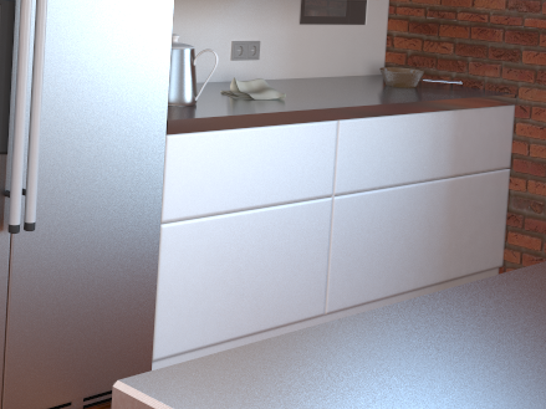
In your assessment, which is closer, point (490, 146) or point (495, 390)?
point (495, 390)

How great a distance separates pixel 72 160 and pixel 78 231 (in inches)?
8.3

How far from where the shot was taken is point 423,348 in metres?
1.41

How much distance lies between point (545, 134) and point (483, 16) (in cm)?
58

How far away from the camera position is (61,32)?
117 inches

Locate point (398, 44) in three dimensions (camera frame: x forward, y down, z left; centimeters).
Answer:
(515, -75, -60)

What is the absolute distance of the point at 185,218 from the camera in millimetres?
3477

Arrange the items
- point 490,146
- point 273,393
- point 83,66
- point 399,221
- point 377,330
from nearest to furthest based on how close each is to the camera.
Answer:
point 273,393, point 377,330, point 83,66, point 399,221, point 490,146

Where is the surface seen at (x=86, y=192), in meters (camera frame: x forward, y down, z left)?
(3.16, -0.04, 0.53)

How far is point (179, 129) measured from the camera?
338 cm

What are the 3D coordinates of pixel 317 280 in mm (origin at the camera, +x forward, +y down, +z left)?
(4011, 262, -158)

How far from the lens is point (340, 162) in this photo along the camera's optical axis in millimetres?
3976

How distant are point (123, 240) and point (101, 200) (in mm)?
159

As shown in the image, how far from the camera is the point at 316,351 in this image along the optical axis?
1.38 meters

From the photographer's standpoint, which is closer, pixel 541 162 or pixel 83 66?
pixel 83 66

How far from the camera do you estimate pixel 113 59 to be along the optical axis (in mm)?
3127

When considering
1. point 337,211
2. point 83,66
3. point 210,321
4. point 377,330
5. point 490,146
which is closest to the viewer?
point 377,330

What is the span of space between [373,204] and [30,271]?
152 cm

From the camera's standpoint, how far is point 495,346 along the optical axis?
1.44 meters

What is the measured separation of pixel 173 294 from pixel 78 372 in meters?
0.40

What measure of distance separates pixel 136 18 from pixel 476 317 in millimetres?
1871

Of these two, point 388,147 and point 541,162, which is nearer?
point 388,147

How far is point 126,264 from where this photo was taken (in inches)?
131
